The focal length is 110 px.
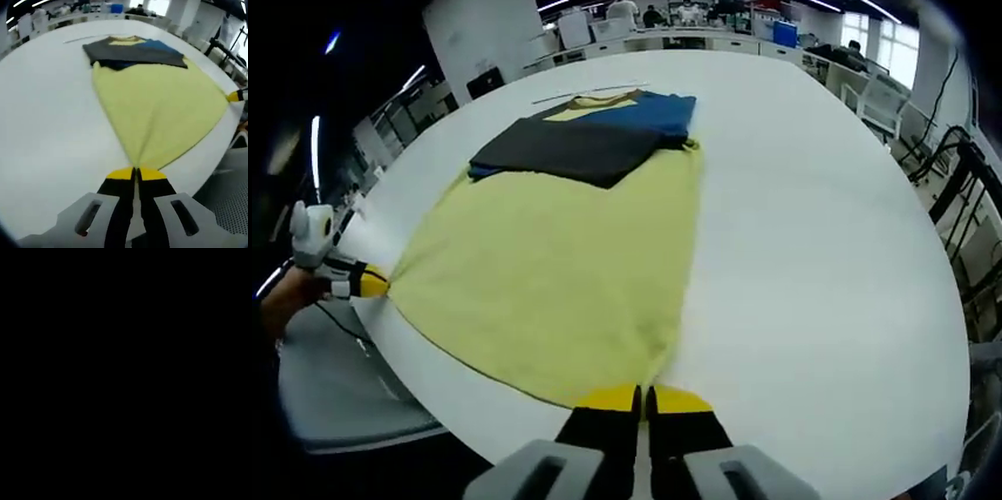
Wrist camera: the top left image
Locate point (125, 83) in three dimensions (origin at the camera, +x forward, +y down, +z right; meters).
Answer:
(0.191, -0.074, 0.002)

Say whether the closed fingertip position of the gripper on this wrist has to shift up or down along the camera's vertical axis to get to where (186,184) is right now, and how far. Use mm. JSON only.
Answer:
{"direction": "down", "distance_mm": 36}

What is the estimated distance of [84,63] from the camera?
220mm

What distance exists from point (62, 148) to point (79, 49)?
297 mm

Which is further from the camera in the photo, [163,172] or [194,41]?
[194,41]

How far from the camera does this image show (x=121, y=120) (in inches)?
6.09

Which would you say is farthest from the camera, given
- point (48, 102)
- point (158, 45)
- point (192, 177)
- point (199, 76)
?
point (158, 45)

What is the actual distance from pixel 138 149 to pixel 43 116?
6.20 inches

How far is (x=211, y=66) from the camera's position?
1.182ft

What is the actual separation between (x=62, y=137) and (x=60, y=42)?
1.451 ft

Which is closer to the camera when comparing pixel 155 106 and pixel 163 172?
pixel 163 172

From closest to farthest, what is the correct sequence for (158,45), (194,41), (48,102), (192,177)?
(192,177) → (48,102) → (158,45) → (194,41)

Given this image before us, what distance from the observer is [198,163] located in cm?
13.1

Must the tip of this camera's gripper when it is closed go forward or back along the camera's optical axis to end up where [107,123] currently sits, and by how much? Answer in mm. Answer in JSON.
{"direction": "forward", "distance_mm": 25}

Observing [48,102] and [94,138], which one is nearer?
[94,138]

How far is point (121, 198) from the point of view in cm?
6.3

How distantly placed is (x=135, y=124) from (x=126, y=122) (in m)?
0.013

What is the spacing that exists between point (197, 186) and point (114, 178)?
12.1 centimetres

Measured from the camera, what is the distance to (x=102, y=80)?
0.188m

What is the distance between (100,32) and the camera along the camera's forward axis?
370 millimetres

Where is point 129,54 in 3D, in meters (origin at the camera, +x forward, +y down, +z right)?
(0.250, -0.185, 0.010)

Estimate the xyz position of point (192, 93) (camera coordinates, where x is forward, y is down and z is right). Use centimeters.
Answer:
(20.5, -6.9, 15.2)

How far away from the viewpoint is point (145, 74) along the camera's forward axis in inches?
8.42

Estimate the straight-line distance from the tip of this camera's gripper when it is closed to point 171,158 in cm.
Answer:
5.3

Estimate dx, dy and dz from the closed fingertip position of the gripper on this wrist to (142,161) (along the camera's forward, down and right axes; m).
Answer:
(0.002, -0.001, 0.012)

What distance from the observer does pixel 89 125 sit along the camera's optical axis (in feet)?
0.478

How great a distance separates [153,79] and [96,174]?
20.0cm
